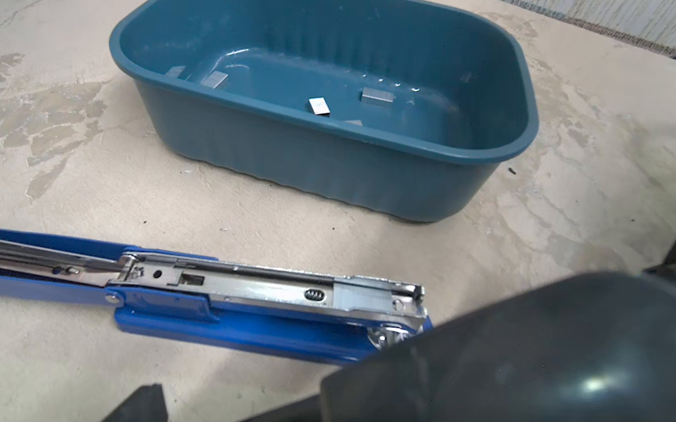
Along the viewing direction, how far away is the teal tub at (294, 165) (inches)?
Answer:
7.7 inches
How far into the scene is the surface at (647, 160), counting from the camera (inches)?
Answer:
11.5 inches
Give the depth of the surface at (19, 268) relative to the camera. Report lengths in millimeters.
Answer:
140 millimeters
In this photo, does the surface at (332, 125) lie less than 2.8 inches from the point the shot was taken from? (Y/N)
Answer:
N
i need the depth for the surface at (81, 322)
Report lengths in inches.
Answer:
6.1 inches
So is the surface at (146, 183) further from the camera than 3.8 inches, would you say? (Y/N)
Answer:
Y
